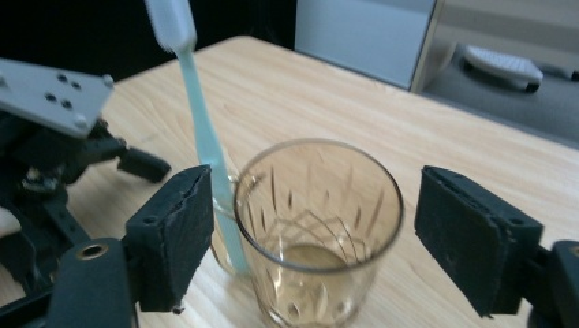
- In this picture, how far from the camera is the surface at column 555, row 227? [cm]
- 24 centimetres
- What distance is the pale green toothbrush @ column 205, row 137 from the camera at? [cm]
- 14 centimetres
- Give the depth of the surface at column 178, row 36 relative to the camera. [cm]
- 12 centimetres
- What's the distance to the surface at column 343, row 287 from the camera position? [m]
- 0.12 metres
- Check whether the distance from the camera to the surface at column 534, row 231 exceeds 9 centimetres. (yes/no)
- no
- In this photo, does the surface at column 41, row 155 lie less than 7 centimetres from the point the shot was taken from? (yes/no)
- no
